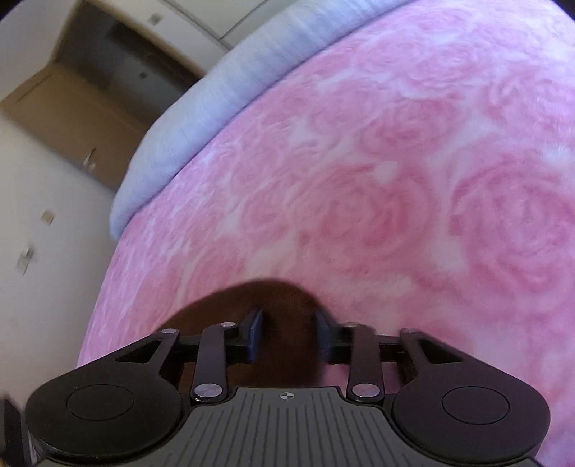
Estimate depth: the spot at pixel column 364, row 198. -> ~20.8 cm
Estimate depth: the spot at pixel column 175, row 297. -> ~35.6 cm
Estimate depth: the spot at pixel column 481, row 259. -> ~12.0 cm
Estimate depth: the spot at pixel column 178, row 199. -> ~59.5 cm
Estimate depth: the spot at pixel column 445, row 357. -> ~6.8 cm
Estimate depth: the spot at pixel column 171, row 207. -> ~60.4 cm
